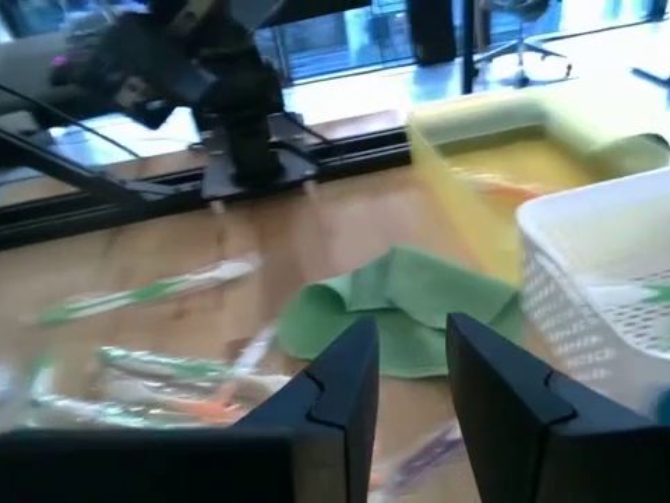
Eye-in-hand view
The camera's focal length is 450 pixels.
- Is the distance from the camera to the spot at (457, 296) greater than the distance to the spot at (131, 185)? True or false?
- false
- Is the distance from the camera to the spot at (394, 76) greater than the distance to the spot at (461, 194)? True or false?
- true
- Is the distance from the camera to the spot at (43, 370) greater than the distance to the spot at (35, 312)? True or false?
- false
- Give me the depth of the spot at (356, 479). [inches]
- 2.7 in
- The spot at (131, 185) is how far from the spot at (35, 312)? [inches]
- 6.4 in
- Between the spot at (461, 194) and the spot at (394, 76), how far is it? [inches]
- 119.7 in
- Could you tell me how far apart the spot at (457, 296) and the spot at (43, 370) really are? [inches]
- 12.6 in
